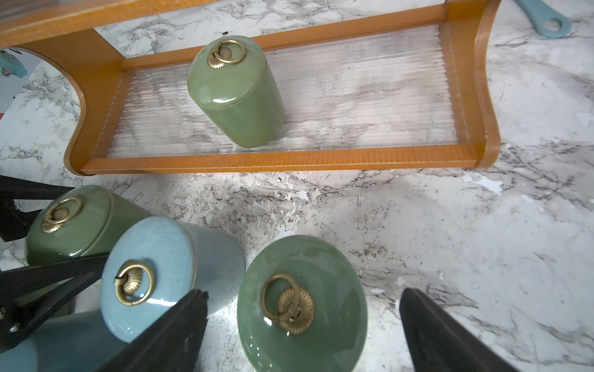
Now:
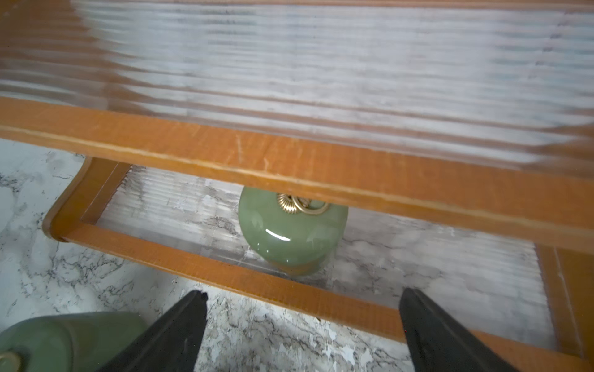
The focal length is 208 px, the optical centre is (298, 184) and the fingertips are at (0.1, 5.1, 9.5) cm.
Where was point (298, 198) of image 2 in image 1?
[219, 53]
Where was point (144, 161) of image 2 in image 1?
[95, 22]
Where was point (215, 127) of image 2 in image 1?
out of view
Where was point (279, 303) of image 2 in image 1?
[243, 167]
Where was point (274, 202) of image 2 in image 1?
[207, 67]
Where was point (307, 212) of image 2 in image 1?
[231, 61]
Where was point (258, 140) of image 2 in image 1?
out of view
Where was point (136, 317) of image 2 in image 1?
[148, 212]
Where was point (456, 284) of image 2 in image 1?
[383, 130]
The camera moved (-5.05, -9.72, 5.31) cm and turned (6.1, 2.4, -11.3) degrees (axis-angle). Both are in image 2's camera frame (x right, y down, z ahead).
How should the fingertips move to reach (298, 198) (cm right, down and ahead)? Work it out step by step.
Same point in image 1: (219, 53)
Lens distortion: small, but non-square pixels can throw off triangulation
Estimated depth: about 12.3 cm
Right of the camera = (x - centre x) * depth / focal length = (298 - 298) * 12.3 / 208 = 0.0 cm
Down from the camera = (y - centre y) * depth / focal length = (198 - 184) * 12.3 / 208 = 0.8 cm
From the fingertips = (right, down, depth) - fingertips = (0.0, 0.8, 12.3) - (0.1, 5.1, 9.5) = (-0.1, -4.3, 2.8) cm
Would the fingertips close on that exact spot? no
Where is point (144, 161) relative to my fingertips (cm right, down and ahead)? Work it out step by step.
Same point in image 1: (95, 22)
Lens distortion: small, but non-square pixels can throw off triangulation
Estimated depth: about 8.0 cm
Right of the camera = (x - centre x) * depth / focal length = (144 - 298) * 8.0 / 208 = -5.9 cm
Down from the camera = (y - centre y) * depth / focal length = (161 - 184) * 8.0 / 208 = -0.9 cm
From the fingertips = (right, down, depth) - fingertips = (-5.9, -0.9, 8.0) - (0.1, 5.1, 9.5) = (-6.0, -6.0, -1.5) cm
Would the fingertips close on that exact spot? no
